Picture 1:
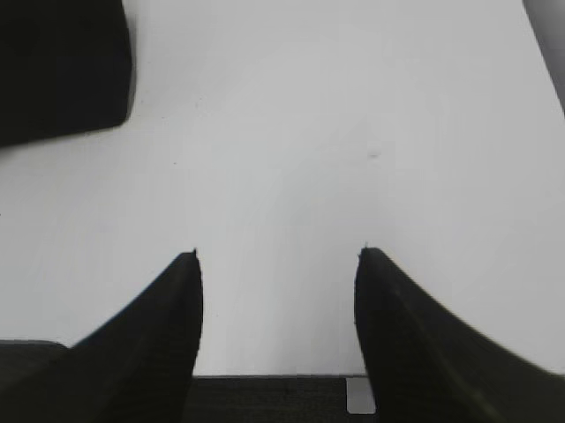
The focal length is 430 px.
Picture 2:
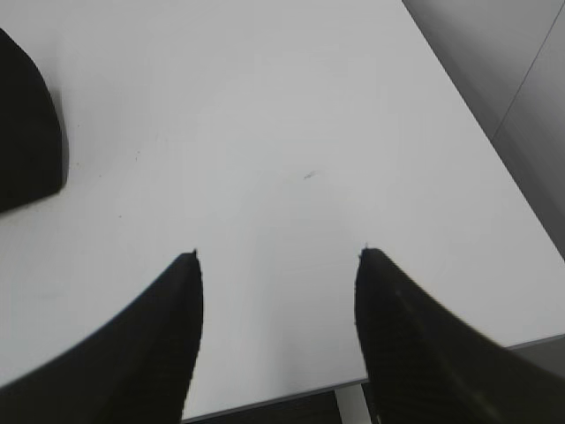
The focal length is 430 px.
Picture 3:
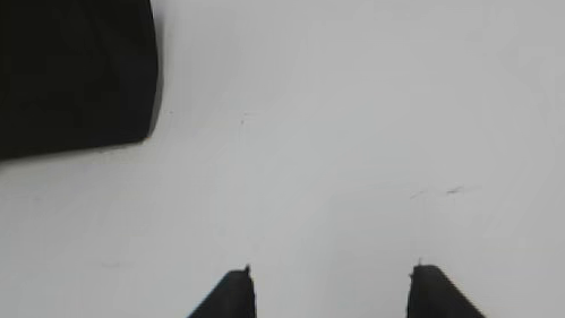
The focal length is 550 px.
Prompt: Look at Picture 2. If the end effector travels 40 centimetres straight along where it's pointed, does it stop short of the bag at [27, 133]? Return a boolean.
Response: false

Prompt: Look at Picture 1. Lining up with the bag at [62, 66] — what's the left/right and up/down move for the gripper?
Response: left by 16.3 centimetres and up by 2.5 centimetres

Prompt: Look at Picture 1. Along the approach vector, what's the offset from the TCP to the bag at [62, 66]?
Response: approx. 25.2 centimetres

